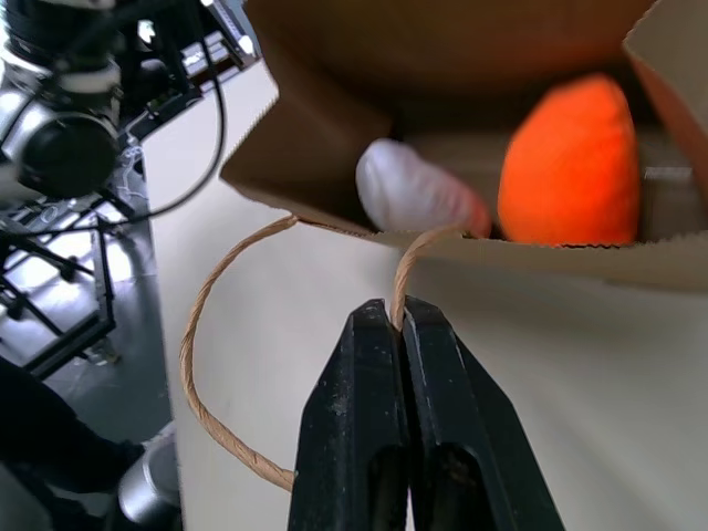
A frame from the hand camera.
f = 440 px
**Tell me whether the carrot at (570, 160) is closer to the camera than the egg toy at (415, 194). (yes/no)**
Yes.

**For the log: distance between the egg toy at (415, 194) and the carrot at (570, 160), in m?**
Just about 0.076 m.

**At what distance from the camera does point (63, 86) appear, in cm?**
I'd estimate 27.1 cm.

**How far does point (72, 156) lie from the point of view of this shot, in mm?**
Somewhere near 291 mm.

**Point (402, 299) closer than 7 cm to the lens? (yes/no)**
No.

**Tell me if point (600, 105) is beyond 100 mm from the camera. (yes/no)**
Yes.

